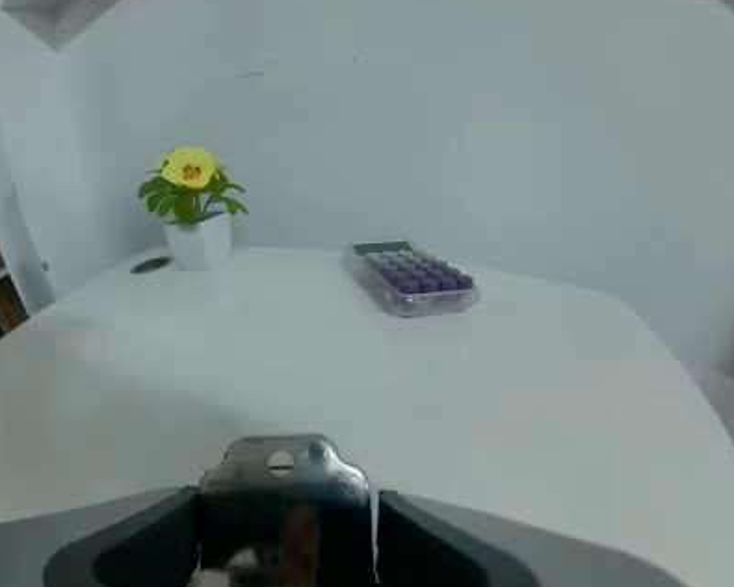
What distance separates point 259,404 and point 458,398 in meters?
0.13

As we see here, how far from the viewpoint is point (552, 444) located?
0.15 m

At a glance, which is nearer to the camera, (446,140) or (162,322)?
(162,322)

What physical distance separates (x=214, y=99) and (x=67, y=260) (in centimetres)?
58.3

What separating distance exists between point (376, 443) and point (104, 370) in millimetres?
215

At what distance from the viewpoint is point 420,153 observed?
0.44 meters

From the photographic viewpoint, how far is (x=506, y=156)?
422mm

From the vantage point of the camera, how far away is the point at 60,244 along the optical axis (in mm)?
479

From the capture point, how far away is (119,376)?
0.15 m

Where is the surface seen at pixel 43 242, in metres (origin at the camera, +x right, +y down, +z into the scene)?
(-0.789, -0.189, 0.432)

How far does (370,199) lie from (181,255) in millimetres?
314

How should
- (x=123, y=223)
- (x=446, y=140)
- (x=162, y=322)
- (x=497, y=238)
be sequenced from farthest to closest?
(x=123, y=223) → (x=497, y=238) → (x=446, y=140) → (x=162, y=322)

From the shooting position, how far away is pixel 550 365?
222 millimetres

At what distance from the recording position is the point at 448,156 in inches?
17.26

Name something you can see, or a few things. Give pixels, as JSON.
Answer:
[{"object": "metal clip", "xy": [290, 556]}]

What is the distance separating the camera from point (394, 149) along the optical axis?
0.45m

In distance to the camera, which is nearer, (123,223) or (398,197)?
(398,197)

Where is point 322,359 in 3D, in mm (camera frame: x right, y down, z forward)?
(-31, 47, 197)
